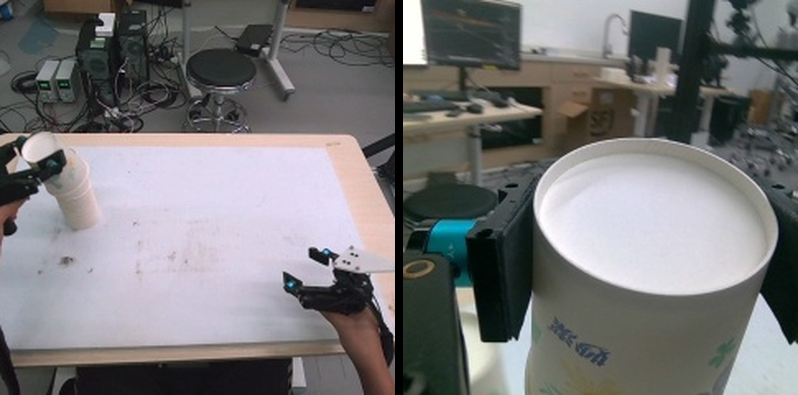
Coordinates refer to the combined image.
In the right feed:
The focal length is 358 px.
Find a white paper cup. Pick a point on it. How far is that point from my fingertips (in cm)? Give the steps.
Where the fingertips would meet: pixel (641, 216), depth ≈ 11.2 cm
White paper cup: pixel (653, 272), depth ≈ 7.3 cm
Ahead = object depth − fingertip depth = 7.3 − 11.2 = -3.9 cm
Right of the fingertips ≈ -0.1 cm
Down from the fingertips ≈ 0.9 cm
Straight-line distance = √(ahead² + right² + down²) = √((-3.9)² + (-0.1)² + 0.9²) = 4.0 cm
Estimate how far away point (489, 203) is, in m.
1.222
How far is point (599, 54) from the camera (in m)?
3.258
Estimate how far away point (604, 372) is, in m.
0.076
